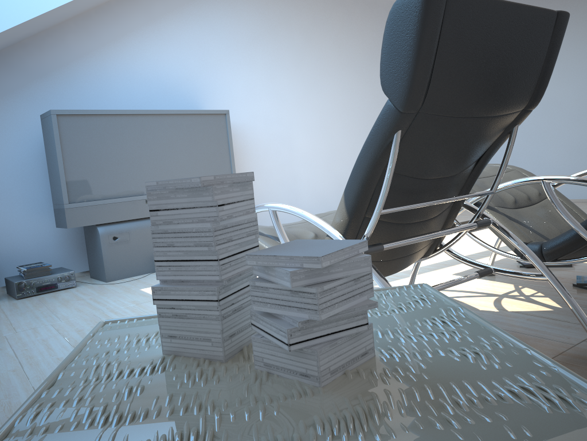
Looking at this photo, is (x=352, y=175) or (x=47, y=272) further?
(x=47, y=272)

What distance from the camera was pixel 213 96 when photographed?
5441 millimetres

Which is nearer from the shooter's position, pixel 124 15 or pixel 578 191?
pixel 124 15

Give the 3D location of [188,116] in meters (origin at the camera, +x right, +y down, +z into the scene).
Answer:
(-1.00, -0.98, 4.82)

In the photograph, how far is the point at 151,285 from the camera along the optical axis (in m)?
4.00

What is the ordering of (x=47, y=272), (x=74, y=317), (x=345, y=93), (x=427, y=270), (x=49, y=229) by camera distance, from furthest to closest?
(x=345, y=93)
(x=49, y=229)
(x=47, y=272)
(x=427, y=270)
(x=74, y=317)

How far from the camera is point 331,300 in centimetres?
68

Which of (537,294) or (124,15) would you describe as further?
(124,15)

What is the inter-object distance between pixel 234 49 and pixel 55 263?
2.88 m

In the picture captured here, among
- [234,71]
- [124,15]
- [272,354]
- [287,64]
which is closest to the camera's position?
[272,354]

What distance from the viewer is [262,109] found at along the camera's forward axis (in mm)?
5804

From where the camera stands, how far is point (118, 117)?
4386 millimetres

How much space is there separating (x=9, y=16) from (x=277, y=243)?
2.97 metres

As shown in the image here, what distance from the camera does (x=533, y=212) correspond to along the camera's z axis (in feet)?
8.43

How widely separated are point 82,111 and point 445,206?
3296mm

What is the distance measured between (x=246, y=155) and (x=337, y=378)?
5116 millimetres

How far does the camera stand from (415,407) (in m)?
0.60

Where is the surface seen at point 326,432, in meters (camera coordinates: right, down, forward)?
(0.04, 0.23, 0.56)

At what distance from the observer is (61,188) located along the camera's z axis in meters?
4.08

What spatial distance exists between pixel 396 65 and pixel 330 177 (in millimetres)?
4965

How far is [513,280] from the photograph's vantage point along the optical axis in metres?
3.09

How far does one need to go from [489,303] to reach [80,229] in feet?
11.9

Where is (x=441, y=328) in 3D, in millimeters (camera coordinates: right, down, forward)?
(251, 183, 862)
